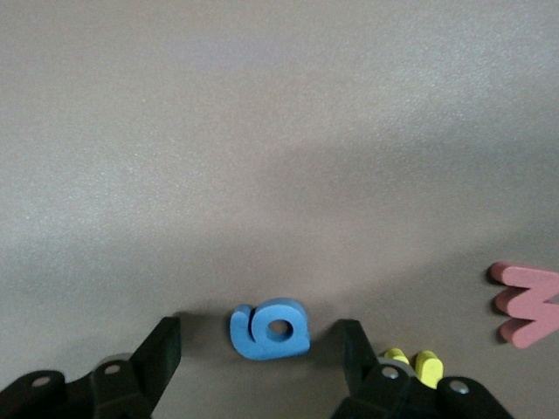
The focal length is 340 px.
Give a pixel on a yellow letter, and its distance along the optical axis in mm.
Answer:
(430, 369), 142 mm

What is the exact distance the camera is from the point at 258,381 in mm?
153

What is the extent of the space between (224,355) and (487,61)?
0.17m

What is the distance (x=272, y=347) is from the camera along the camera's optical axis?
0.473 ft

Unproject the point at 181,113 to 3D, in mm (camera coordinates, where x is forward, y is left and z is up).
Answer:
(142, 42, 42)

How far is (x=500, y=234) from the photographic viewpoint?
143 mm

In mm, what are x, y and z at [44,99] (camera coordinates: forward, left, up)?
(143, 101, 49)

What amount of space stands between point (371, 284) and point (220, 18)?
128mm

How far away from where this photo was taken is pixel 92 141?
0.474 feet

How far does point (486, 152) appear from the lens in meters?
0.14

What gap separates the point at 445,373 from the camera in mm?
150

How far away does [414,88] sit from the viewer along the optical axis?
138mm

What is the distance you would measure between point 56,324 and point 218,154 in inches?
4.26

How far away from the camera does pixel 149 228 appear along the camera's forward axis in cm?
14.7

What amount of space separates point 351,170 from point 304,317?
0.07 m
